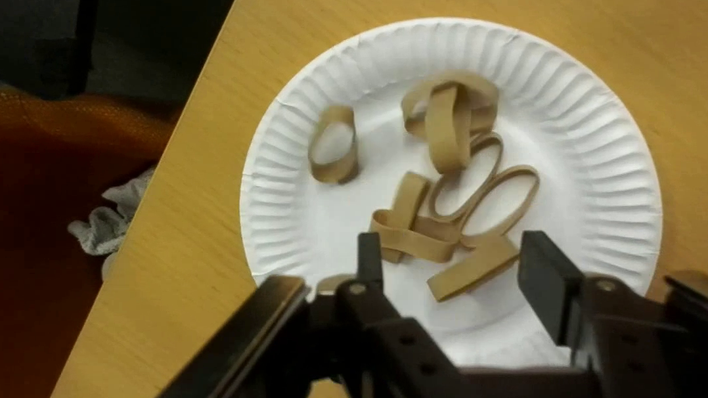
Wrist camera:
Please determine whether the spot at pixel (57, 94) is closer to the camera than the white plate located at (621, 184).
no

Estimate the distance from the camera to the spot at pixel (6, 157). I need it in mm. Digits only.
483

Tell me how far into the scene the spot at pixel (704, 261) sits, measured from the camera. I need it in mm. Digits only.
242

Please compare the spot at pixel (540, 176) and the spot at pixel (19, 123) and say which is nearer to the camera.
spot at pixel (540, 176)

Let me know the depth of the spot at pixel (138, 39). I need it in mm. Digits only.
1069

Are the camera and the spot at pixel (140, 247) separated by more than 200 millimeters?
yes

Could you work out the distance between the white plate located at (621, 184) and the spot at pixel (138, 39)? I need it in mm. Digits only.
1082

